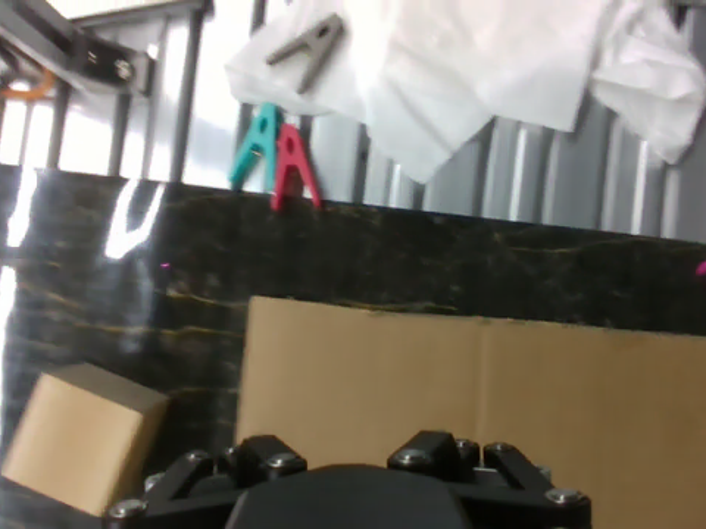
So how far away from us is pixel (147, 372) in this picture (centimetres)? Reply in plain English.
In this image, the depth of pixel (147, 372) is roughly 42.9 cm.

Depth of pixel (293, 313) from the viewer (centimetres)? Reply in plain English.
The range from the camera to pixel (293, 313) is 42.6 cm.

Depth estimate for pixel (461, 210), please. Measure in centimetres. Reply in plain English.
From the lens, pixel (461, 210) is about 43.7 cm away.

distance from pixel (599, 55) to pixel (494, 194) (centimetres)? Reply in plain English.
The vector from pixel (599, 55) to pixel (494, 194) has a length of 11.4 cm.

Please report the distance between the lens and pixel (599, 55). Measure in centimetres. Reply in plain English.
Measured from the camera, pixel (599, 55) is 43.6 cm away.

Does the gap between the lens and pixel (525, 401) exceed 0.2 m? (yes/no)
Yes.

